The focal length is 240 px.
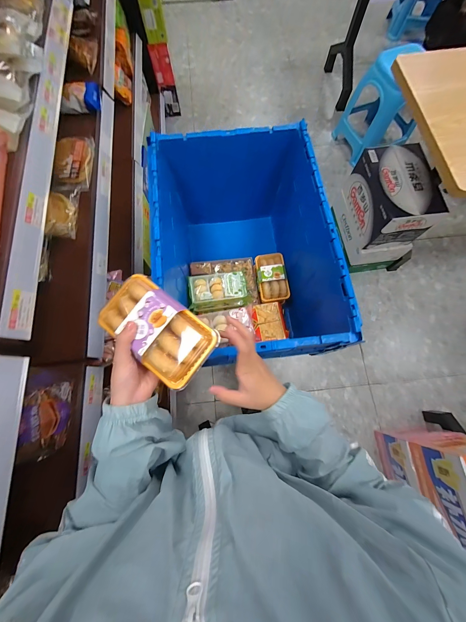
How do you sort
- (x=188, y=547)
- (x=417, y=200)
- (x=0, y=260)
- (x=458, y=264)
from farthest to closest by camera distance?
(x=458, y=264) → (x=417, y=200) → (x=0, y=260) → (x=188, y=547)

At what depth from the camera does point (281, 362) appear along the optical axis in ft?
4.320

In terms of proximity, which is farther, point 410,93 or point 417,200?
point 417,200

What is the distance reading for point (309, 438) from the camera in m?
0.328

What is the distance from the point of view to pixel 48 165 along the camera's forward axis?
1.612 ft

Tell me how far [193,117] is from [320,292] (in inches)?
80.33

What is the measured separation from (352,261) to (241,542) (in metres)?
1.417

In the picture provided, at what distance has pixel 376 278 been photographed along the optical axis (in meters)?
1.484

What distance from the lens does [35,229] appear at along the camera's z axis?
440 mm

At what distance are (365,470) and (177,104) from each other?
2.423 metres

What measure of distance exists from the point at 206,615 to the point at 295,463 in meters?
0.240

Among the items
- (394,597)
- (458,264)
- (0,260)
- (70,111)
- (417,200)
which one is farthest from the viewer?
(458,264)

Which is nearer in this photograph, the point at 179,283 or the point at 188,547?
the point at 188,547

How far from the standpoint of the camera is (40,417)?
46.0 centimetres

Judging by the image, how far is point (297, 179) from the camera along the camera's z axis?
69.4 centimetres

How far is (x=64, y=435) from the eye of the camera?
1.688ft

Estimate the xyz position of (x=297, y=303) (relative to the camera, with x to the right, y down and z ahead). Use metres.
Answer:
(0.214, -0.026, 0.809)

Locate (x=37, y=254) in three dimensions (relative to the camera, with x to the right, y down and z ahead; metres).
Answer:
(-0.348, -0.100, 0.436)

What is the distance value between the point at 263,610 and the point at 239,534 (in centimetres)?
4.8

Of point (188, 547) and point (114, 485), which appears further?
point (114, 485)

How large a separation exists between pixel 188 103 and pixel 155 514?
2.673 metres

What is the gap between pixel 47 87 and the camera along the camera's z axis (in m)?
0.530

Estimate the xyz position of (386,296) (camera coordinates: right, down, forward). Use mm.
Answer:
(891, -85, 1427)
